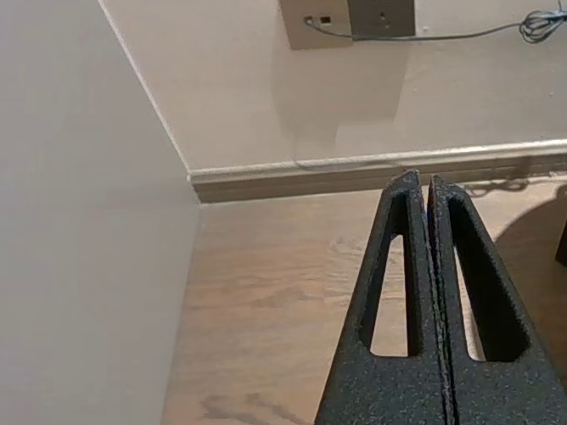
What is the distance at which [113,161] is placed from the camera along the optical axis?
718mm

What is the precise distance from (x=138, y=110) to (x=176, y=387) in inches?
14.89

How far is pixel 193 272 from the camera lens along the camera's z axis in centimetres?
90.5

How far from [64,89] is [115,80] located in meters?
0.11

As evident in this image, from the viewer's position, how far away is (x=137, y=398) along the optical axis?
28.29 inches

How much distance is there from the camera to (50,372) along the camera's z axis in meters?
0.57

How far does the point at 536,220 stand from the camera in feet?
2.74

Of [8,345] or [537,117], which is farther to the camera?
[537,117]

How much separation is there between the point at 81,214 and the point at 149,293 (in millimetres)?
175

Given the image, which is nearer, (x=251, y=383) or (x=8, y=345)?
(x=8, y=345)

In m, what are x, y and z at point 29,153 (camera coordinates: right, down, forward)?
(-0.234, -0.056, 0.570)

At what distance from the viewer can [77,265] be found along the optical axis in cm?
63.0

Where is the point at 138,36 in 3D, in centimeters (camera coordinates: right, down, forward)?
(-18.1, -22.7, 75.4)

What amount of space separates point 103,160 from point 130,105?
0.367ft

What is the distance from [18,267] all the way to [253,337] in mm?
355

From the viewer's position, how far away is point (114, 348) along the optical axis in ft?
2.24

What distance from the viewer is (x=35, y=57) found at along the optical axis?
59.0 cm

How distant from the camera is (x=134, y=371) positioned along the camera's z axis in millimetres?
721

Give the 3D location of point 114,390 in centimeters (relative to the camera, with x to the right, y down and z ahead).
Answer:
(-18.7, 20.2, 67.2)

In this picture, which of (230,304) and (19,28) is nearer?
(19,28)

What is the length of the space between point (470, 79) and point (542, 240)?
27.5cm
